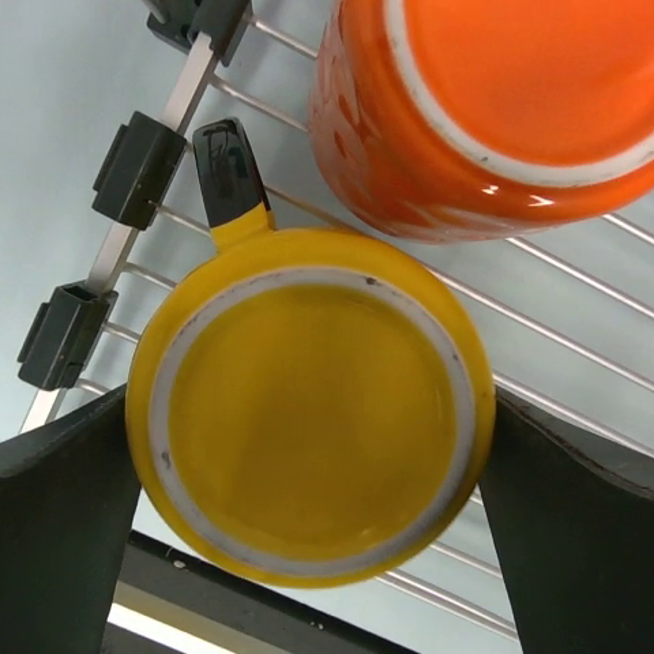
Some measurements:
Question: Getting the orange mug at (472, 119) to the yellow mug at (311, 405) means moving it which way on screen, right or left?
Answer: Left

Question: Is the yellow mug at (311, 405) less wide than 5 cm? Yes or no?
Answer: No

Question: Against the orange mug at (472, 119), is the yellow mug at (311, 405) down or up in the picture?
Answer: Down

